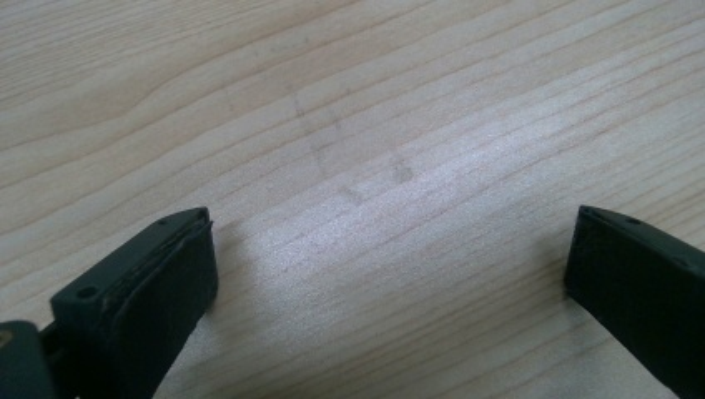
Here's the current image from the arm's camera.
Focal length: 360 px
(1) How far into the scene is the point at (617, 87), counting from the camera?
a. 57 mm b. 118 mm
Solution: b
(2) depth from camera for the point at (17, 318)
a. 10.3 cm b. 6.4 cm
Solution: a
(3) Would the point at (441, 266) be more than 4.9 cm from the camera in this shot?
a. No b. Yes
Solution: b
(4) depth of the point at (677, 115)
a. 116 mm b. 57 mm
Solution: a
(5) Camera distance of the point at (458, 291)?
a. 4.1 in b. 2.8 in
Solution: a
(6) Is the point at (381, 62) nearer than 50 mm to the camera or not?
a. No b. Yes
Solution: a
